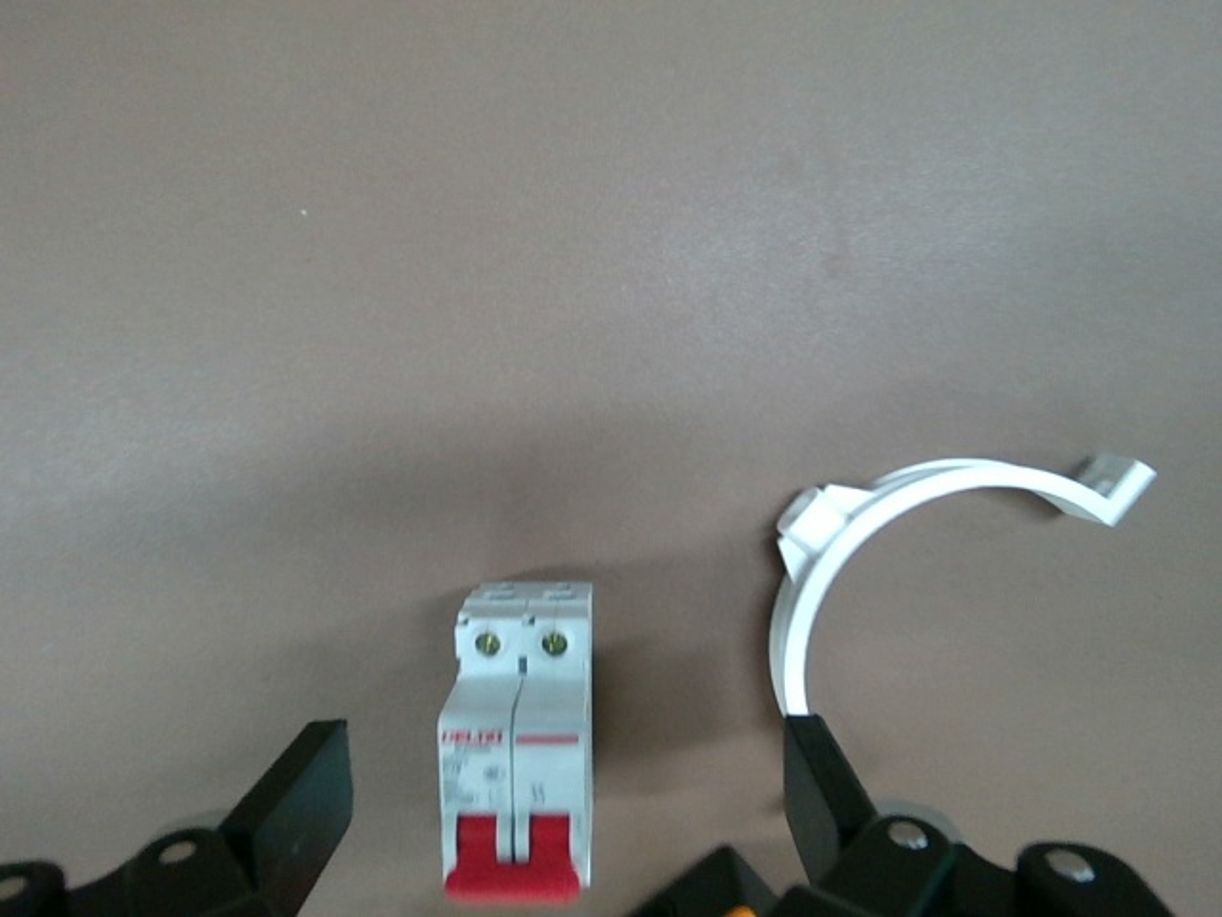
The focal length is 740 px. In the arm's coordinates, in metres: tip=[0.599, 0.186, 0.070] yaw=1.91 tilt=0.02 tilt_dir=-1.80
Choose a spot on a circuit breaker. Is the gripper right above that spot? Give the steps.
Circuit breaker: at (522, 736)
Spot straight below the gripper: (573, 692)
Gap right in the image ≈ -0.012 m
Gap up in the image ≈ -0.006 m
Image right, in the arm's axes = (cos(yaw), sin(yaw)) = (cos(1.91), sin(1.91)) = (-0.333, 0.943)
Image up, in the arm's axes = (-sin(yaw), cos(yaw)) = (-0.943, -0.333)
Move = gap right · image right + gap up · image up = -0.012 · (-0.333, 0.943) + (-0.006) · (-0.943, -0.333) = (0.010, -0.009) m
New position = tip + move = (0.599, 0.186) + (0.010, -0.009) = (0.609, 0.177) m
Distance to move = √(0.010² + (-0.009)²) = 0.013 m
Lined up (within 0.02 m)? 0.013 < 0.02, so yes
